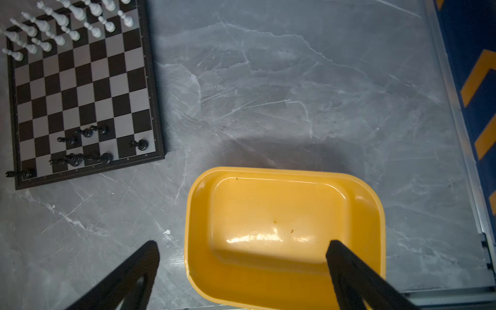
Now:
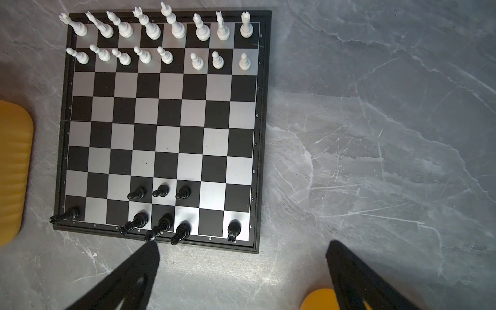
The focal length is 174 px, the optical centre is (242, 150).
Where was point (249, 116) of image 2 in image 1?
[139, 58]
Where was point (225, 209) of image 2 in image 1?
[134, 133]
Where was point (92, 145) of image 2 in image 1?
[34, 117]
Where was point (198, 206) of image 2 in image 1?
[115, 137]
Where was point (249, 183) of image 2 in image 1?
[148, 107]
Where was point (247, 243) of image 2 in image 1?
[155, 153]
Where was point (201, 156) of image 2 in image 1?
[110, 98]
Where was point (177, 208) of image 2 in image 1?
[100, 143]
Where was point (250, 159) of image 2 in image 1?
[145, 89]
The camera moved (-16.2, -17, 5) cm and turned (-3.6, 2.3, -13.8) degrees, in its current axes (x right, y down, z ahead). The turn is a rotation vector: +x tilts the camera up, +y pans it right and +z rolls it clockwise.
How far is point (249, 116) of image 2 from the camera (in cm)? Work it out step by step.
Same point in image 1: (139, 58)
Lens distortion: small, but non-square pixels can throw off triangulation
Depth by eye ≈ 24.3 cm
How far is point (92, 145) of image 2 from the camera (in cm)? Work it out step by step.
Same point in image 1: (34, 117)
Lens distortion: small
Without the rotation = (34, 117) rotated by (3.6, -2.3, 13.8) degrees = (27, 50)
Disparity in y = 50 - 145 = -95 px
Pixels from centre = 50 - 150 = -100 px
Depth = (focal length · move down - pixels from centre · move ahead) / disparity = (174 · (-17) - (-100) · 5) / (-95) = (-2958 - (-500)) / (-95) = -2458 / (-95) = 25.9 cm
